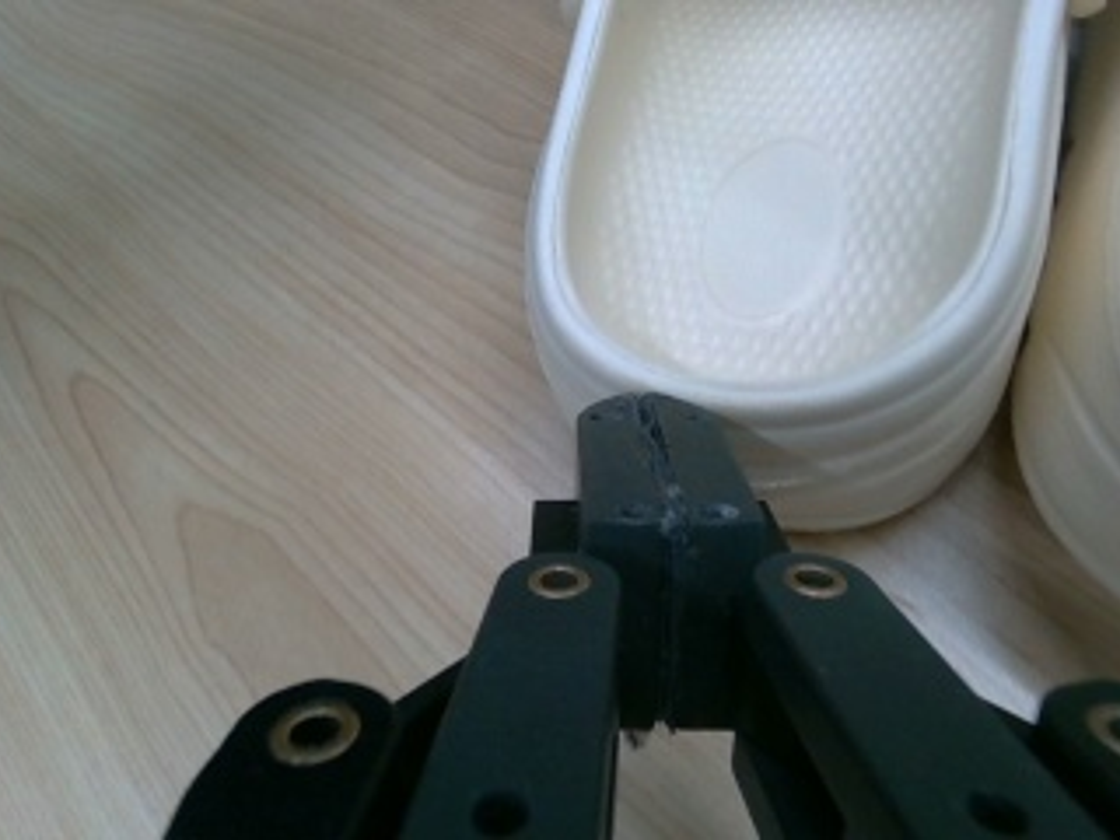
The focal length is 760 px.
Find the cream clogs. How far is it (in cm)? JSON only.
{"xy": [792, 225], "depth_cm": 13.7}
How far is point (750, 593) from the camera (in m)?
0.073
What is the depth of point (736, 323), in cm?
13.2
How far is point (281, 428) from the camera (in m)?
0.178
